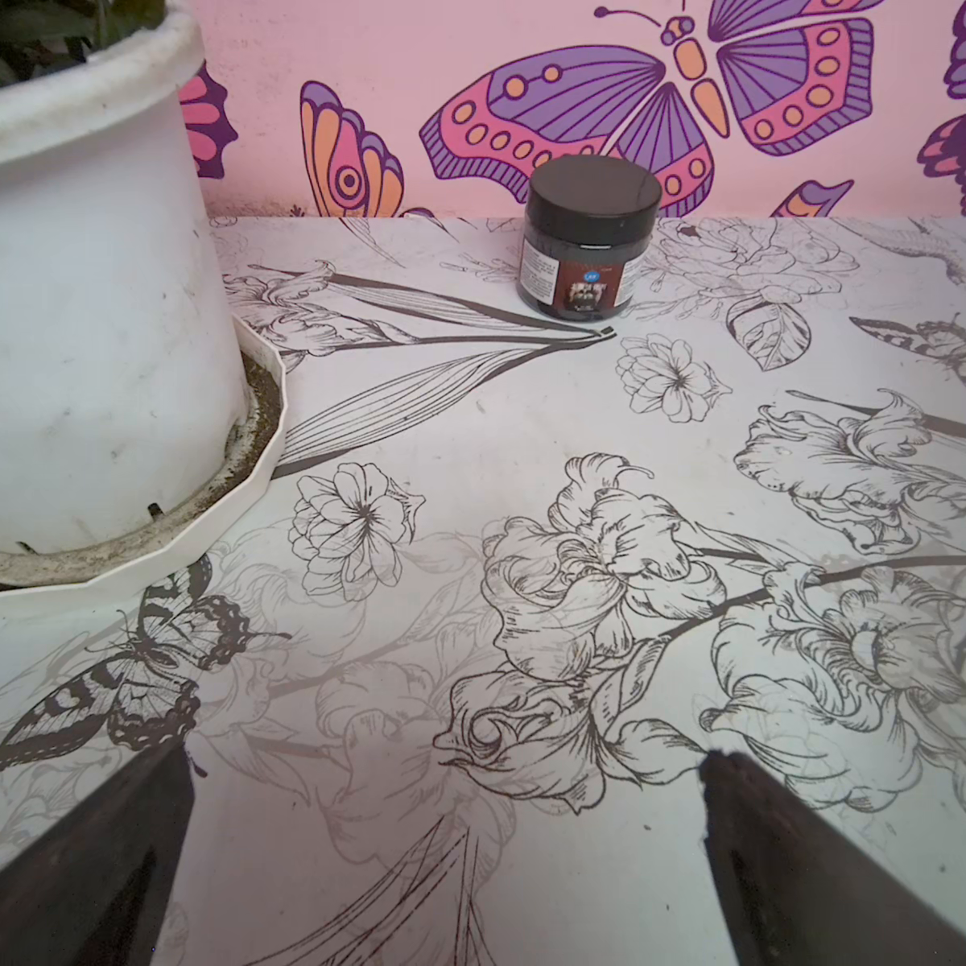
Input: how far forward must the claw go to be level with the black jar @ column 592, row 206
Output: Around 0.232 metres
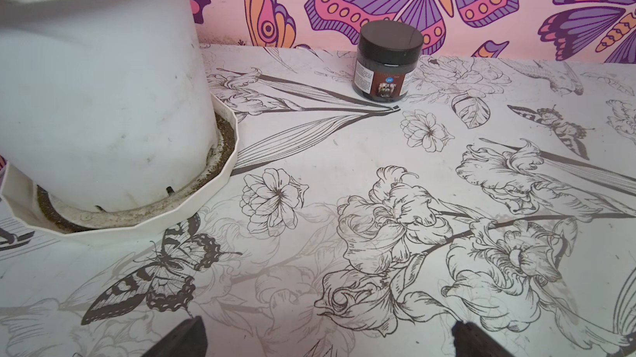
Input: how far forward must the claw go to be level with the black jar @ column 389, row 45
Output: Around 0.235 metres
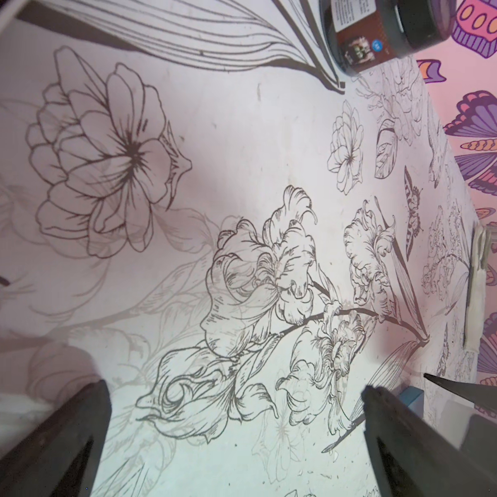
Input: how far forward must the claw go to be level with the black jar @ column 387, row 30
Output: Around 0.137 metres
